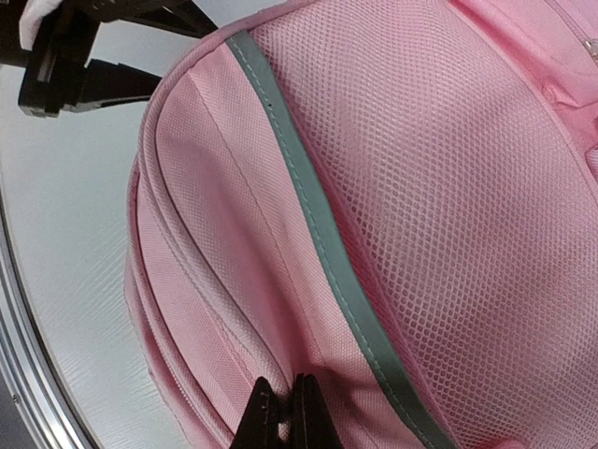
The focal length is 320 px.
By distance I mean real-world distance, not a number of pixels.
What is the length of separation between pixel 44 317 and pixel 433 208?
0.358 m

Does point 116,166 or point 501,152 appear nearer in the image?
point 501,152

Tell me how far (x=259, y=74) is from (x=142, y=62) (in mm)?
257

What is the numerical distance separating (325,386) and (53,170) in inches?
13.60

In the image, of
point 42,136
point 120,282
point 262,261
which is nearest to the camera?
point 262,261

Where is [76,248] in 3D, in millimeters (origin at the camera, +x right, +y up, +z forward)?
(-206, -22, 260)

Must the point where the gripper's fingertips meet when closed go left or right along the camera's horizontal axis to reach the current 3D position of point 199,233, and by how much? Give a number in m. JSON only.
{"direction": "left", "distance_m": 0.027}

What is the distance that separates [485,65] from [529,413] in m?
0.140

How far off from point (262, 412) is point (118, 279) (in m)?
0.226

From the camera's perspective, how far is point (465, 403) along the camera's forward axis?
0.090m

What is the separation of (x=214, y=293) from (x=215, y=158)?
0.135ft

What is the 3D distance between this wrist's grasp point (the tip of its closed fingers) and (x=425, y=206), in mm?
70

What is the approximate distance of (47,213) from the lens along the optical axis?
0.893ft

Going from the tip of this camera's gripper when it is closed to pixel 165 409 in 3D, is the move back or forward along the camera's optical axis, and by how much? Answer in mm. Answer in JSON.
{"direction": "forward", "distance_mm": 133}

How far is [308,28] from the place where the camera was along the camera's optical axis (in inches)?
4.21

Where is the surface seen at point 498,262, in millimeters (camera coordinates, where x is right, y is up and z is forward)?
(71, -13, 95)

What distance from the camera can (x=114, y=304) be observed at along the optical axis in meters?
0.245

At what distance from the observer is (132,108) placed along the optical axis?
27.0 centimetres

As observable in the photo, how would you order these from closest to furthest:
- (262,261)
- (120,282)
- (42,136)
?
(262,261), (120,282), (42,136)

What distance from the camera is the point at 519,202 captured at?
9.8cm

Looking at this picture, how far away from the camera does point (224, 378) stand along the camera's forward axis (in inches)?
3.71

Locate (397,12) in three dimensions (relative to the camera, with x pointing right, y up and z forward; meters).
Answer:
(0.043, 0.087, 0.108)

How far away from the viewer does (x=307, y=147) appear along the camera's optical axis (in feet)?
0.315

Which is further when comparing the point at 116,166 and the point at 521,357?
the point at 116,166

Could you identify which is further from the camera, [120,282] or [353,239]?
[120,282]

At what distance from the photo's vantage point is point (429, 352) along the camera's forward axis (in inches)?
3.60

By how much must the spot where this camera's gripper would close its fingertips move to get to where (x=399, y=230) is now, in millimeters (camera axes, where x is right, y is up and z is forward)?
(30, 50, 0)
